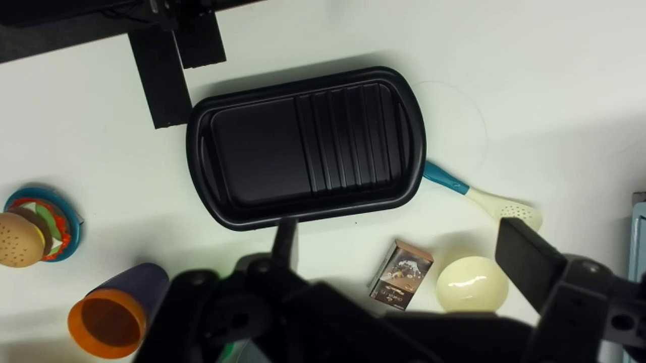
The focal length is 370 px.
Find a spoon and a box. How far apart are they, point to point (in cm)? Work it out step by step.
Spoon: at (497, 204), depth ≈ 42.3 cm
Box: at (401, 274), depth ≈ 43.7 cm
Difference in the image plane ≈ 13.5 cm
Depth difference = 43.7 − 42.3 = 1.4 cm
Distance = √(difference in the image plane² + depth difference²) = √(13.5² + 1.4²) = 13.6 cm
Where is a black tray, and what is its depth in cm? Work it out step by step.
Position in the image: (257, 156)
Opposite edges: (190, 173), (424, 130)
Size in the image = √((424 − 190)² + (173 − 130)²) = 238 px
Physical size ≈ 26.0 cm
Distance from the camera = focal length × physical size ÷ size in the image = 370 × 26.0 ÷ 238 = 40.4 cm
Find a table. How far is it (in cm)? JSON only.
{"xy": [106, 156], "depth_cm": 44.9}
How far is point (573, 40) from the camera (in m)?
0.381
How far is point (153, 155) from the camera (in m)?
0.445
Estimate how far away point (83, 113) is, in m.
0.436
